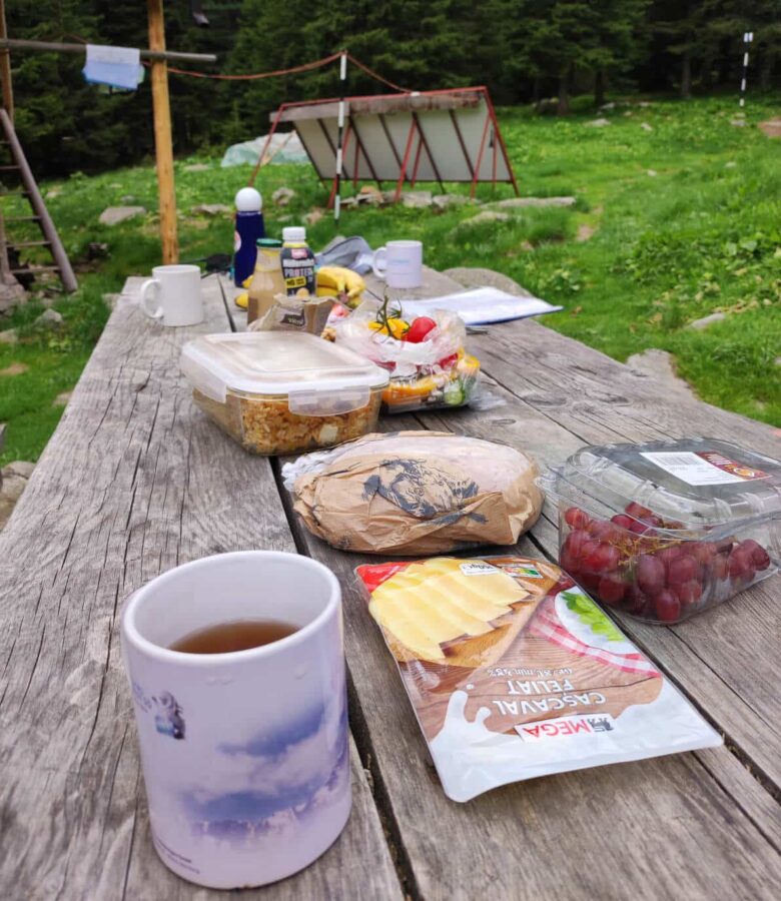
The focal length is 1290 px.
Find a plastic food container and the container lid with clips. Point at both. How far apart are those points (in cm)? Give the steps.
Plastic food container: at (283, 389), depth: about 106.9 cm
Container lid with clips: at (275, 365), depth: about 112.7 cm
Difference in the image plane: about 2.7 cm
Depth difference = 112.7 - 106.9 = 5.8 cm
Total distance = sqrt(difference in the image plane^2 + depth difference^2) = sqrt(2.7^2 + 5.8^2) = 6.4 cm
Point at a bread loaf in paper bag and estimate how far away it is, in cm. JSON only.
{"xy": [417, 494], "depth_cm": 90.4}
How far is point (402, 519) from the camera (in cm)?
89.7
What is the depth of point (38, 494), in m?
1.022
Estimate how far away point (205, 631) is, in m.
0.687
